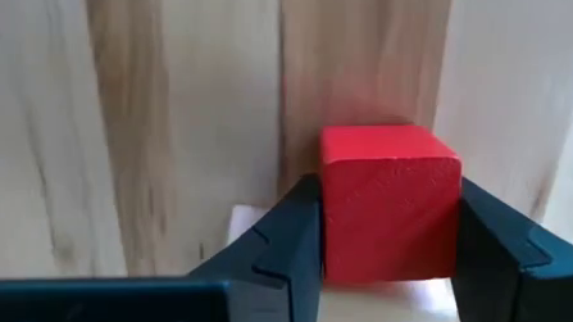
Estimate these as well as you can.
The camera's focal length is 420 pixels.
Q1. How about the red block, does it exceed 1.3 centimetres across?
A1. yes

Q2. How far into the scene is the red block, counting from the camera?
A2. 8.7 centimetres

